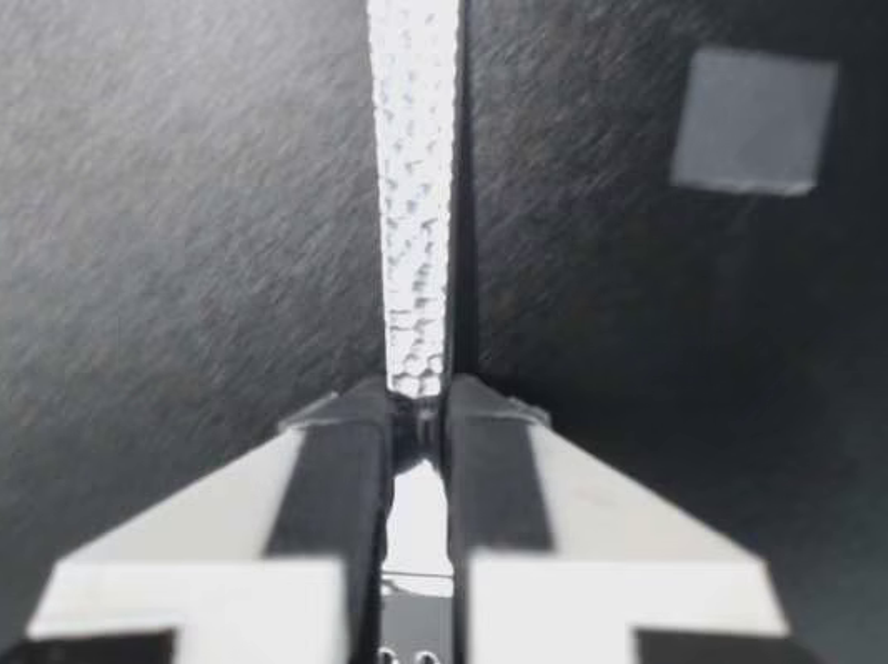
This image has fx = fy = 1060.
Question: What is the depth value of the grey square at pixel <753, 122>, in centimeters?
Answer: 12.8 cm.

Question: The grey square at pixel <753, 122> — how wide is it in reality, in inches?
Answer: 0.7 in.

